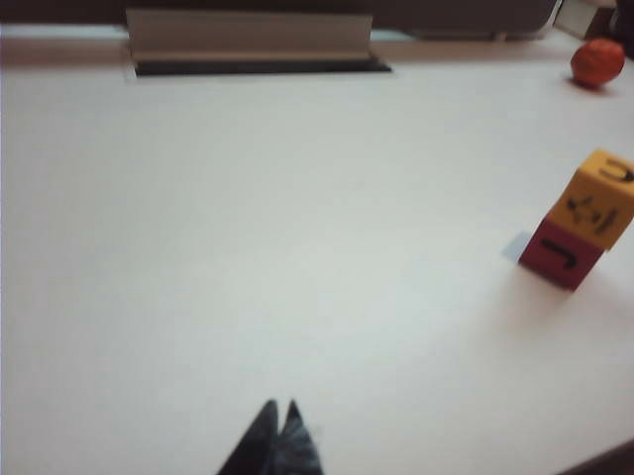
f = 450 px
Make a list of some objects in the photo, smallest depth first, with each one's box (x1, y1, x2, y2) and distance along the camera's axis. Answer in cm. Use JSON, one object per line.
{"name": "yellow cube", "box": [547, 149, 634, 249], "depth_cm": 33.1}
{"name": "dark red cube", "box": [519, 219, 603, 290], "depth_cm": 36.9}
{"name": "monitor stand", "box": [127, 9, 391, 76], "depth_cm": 63.8}
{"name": "orange ball", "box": [571, 39, 625, 87], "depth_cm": 73.4}

